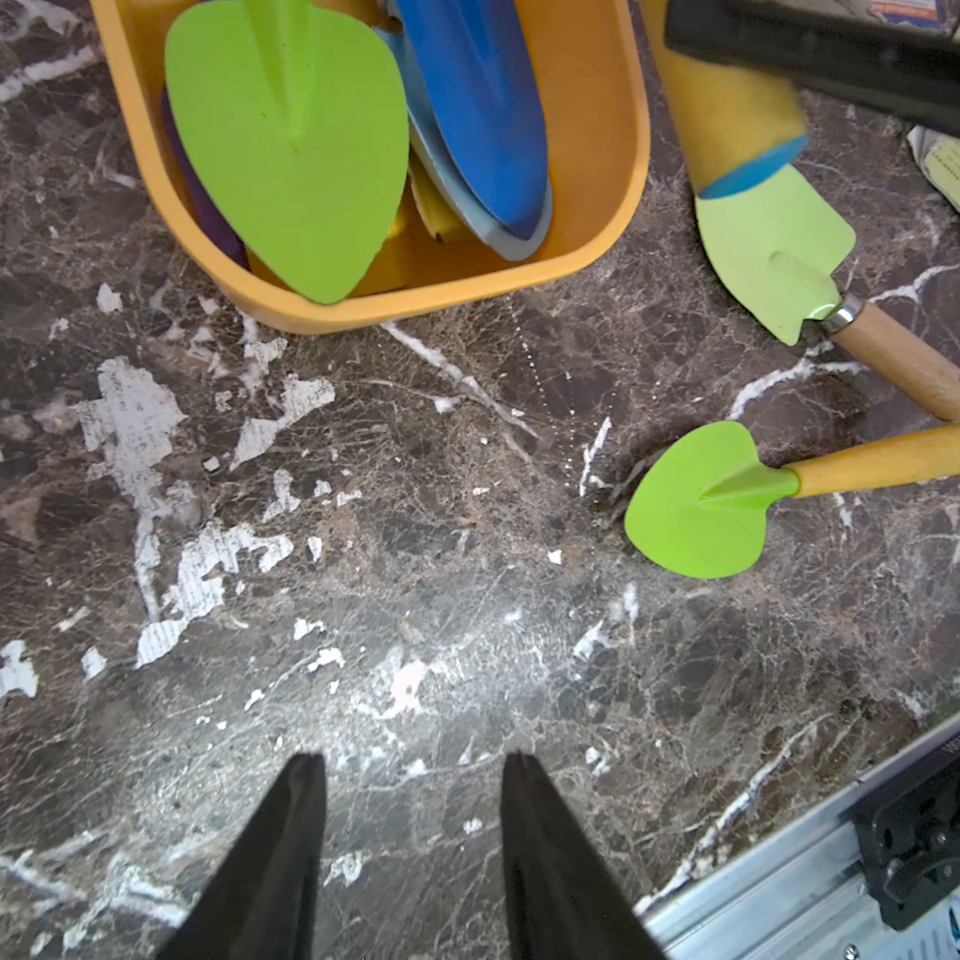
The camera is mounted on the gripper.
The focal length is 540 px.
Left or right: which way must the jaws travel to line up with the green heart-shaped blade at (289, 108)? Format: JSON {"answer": "left"}
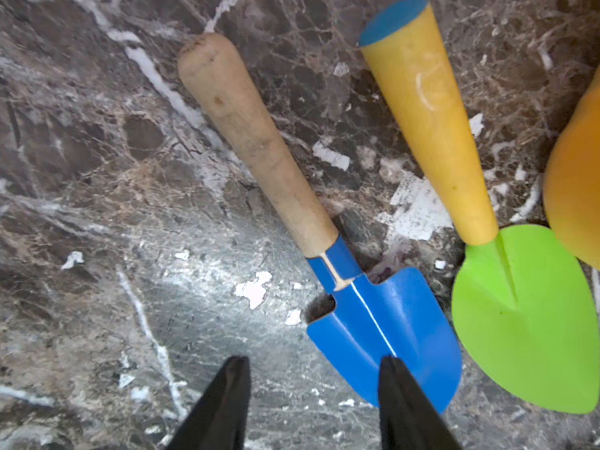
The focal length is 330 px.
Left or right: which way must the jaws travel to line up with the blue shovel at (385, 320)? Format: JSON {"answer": "right"}
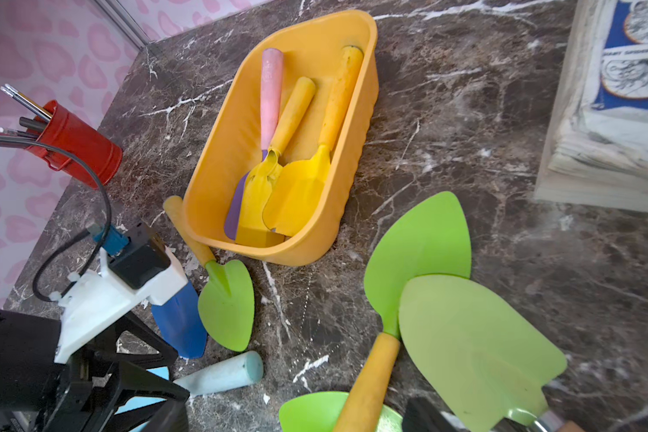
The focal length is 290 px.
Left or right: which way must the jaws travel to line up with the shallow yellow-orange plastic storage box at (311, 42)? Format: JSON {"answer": "right"}
